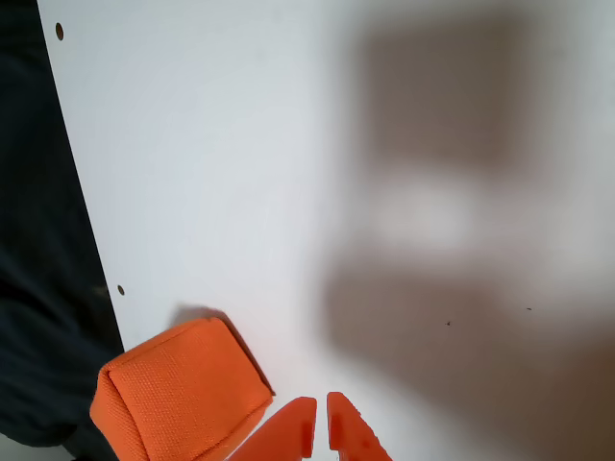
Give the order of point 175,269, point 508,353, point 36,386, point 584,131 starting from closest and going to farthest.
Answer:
point 584,131 < point 508,353 < point 175,269 < point 36,386

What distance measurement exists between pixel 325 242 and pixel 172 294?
0.363 feet

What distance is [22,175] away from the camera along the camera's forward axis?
10.79 inches

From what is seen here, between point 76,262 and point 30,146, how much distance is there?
0.111 m

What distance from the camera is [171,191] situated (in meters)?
0.153

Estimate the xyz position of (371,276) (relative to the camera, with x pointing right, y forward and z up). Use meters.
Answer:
(0.022, 0.111, -0.014)

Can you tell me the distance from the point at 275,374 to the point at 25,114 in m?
0.275

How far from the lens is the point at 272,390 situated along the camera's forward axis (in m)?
0.165

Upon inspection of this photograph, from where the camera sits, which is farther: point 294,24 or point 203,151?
point 203,151

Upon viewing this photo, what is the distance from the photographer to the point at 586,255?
77mm

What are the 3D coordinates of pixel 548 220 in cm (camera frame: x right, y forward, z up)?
(5.7, 7.9, 0.4)

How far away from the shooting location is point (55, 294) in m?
0.326

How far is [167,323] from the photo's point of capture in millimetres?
202

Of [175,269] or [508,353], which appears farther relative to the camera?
[175,269]

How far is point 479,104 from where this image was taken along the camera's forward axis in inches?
3.08

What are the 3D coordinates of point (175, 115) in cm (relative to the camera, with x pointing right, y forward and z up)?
(-5.2, 13.5, 4.8)

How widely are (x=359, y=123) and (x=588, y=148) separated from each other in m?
0.053

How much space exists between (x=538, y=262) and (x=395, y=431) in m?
0.086

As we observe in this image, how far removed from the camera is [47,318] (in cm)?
33.6

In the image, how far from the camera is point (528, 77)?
72 millimetres

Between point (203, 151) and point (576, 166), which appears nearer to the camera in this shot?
point (576, 166)

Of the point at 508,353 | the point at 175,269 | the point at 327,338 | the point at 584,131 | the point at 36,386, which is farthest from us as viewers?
the point at 36,386

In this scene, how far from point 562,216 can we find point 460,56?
0.144ft
